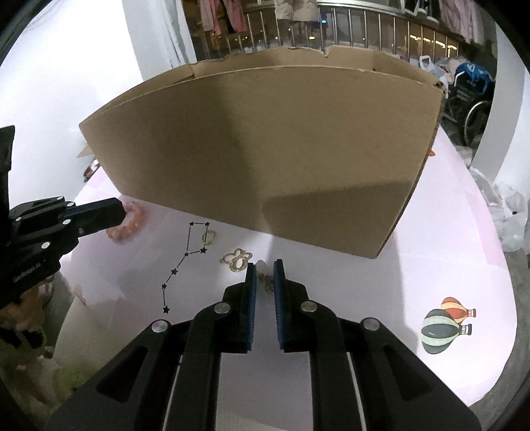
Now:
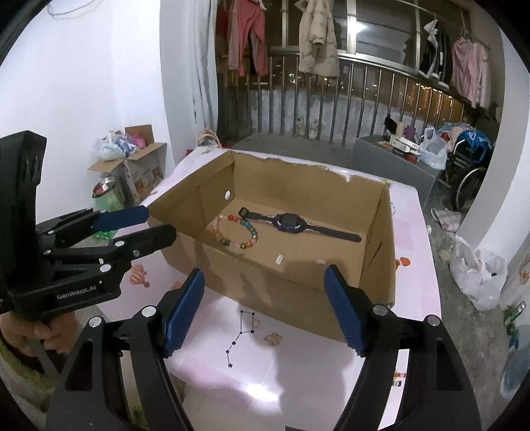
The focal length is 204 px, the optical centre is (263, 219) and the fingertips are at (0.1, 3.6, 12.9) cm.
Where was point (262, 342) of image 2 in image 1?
[216, 266]
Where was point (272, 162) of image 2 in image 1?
[233, 59]
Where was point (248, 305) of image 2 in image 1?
[202, 213]
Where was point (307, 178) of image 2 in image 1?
[277, 62]
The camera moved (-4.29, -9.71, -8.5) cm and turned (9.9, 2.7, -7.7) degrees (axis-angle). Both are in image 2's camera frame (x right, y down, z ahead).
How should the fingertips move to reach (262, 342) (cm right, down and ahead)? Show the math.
Same point in image 1: (216, 266)
Lens distortion: large, but it mostly cancels out here
Without the rotation = (216, 266) rotated by (-9.9, -2.7, 7.7) degrees = (194, 298)
Parallax in x = 194 - 262 = -68 px
Pixels from centre = 194 - 263 = -69 px
Depth = (focal length × move right - pixels from centre × move ahead) / parallax = (204 × (-4.29) - (-69) × (-8.5)) / (-68) = (-875.16 - 586.5) / (-68) = -1461.66 / (-68) = 21.5 cm
Right of the camera ≈ -0.2 cm
Down from the camera ≈ 14.9 cm
From the fingertips = (right, down, depth) - fingertips = (-0.2, 14.9, 21.5) - (0.1, 3.6, 12.9) = (-0.3, 11.3, 8.6) cm
Would closing now pinch that exact spot? no
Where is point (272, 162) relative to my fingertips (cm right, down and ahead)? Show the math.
Same point in image 1: (233, 59)
Lens distortion: too large to triangulate
Estimated depth ≈ 34.6 cm
Right of the camera ≈ 1.5 cm
Down from the camera ≈ -10.0 cm
From the fingertips = (right, down, depth) - fingertips = (1.5, -10.0, 34.6) - (0.1, 3.6, 12.9) = (1.4, -13.6, 21.7) cm
Would closing now pinch that exact spot? no
